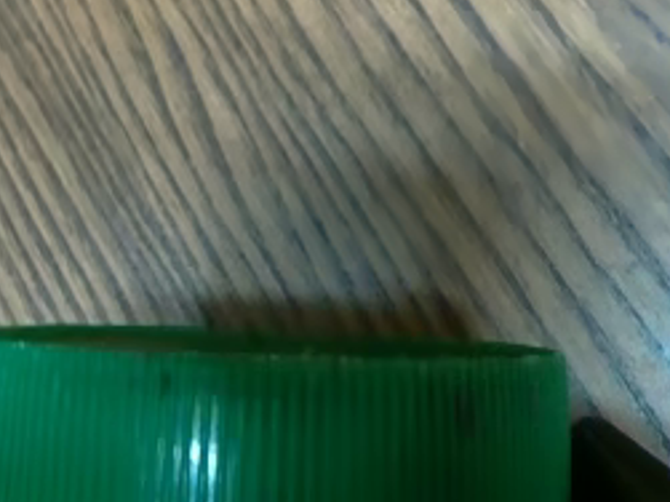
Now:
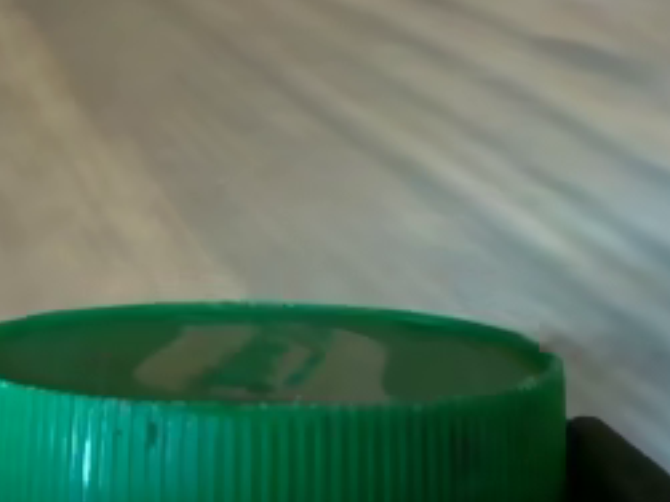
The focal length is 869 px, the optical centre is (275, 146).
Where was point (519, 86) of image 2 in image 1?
out of view
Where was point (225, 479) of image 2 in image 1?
moved
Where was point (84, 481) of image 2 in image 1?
moved
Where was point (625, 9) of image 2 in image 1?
out of view
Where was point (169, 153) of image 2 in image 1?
out of view
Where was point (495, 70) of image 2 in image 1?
out of view
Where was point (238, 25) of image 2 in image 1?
out of view
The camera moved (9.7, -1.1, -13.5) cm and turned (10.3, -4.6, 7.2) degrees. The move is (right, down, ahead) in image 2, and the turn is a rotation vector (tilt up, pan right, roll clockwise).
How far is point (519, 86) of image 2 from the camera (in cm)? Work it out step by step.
Match in image 1: out of view, so can't triangulate
Estimated depth ≈ 22.9 cm
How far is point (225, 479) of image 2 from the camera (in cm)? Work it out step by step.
Match in image 1: it moved, so can't triangulate
Estimated depth ≈ 6.5 cm
